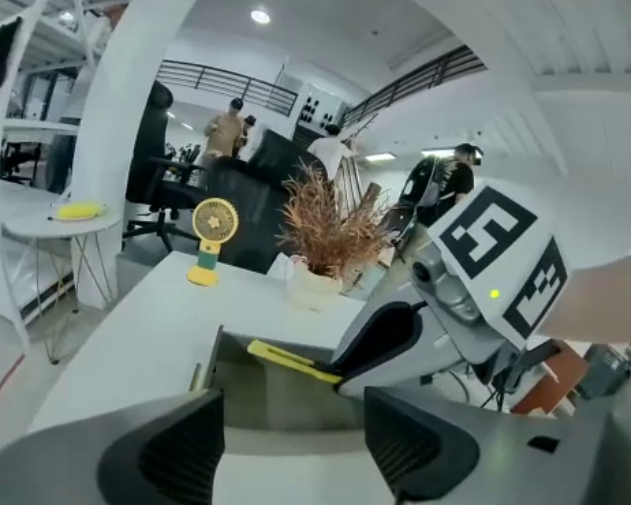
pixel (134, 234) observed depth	1160 mm.
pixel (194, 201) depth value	1186 mm.
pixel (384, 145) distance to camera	4393 mm.
